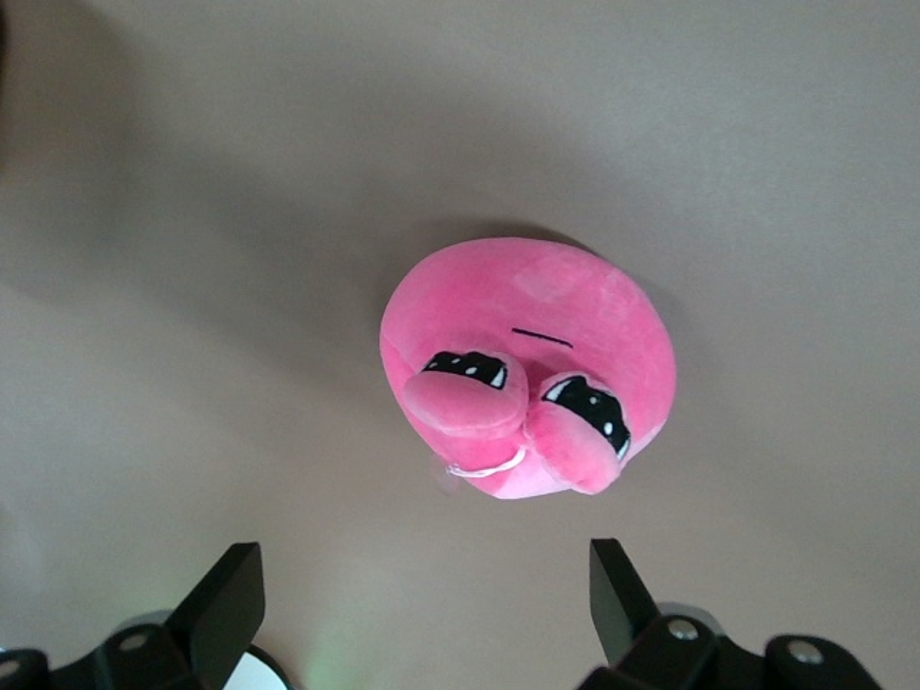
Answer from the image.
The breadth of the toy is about 18 cm.
